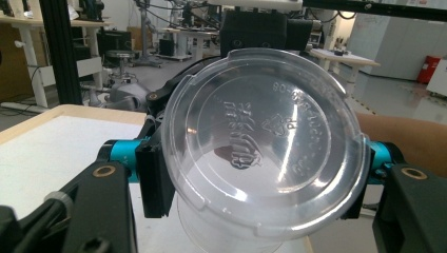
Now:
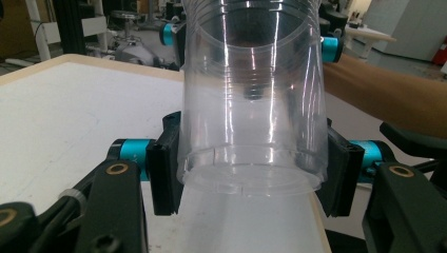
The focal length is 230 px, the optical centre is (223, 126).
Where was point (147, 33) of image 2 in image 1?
[141, 68]
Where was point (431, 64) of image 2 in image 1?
[417, 83]
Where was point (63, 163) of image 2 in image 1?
hidden
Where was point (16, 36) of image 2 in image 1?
[13, 80]
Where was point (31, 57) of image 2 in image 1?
[26, 99]
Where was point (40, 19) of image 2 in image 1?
[37, 63]
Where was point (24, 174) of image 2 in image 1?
out of view
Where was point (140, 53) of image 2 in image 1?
[135, 90]
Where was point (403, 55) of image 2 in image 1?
[388, 76]
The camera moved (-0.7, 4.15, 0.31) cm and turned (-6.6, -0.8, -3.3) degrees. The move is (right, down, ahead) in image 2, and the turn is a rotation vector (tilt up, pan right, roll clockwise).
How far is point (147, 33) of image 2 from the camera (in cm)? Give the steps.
In image 1: (141, 68)
Lens distortion: small
With the camera's turn undone = (141, 68) rotated by (6.6, 0.8, 3.3) degrees = (146, 34)
Disparity in x = 146 − 147 = -1 px, too small to triangulate
Depth ≈ 362.2 cm
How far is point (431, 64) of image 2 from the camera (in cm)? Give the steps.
In image 1: (417, 83)
Lens distortion: small
With the camera's turn undone = (417, 83) rotated by (6.6, 0.8, 3.3) degrees = (431, 66)
Disparity in y = 66 − 64 = 2 px, too small to triangulate
Depth ≈ 464.3 cm
